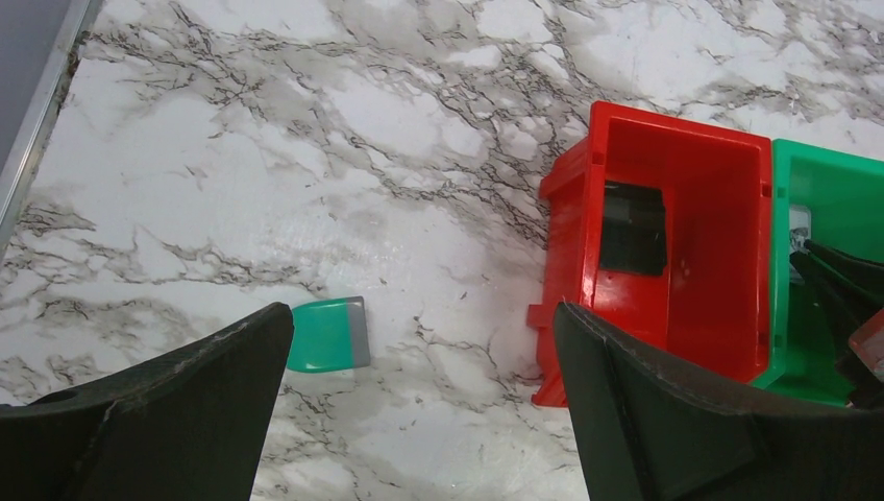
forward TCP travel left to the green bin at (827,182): 150 millimeters.
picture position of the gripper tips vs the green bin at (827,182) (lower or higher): Lower.
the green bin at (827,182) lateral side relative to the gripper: Right.
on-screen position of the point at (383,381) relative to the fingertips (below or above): Below.
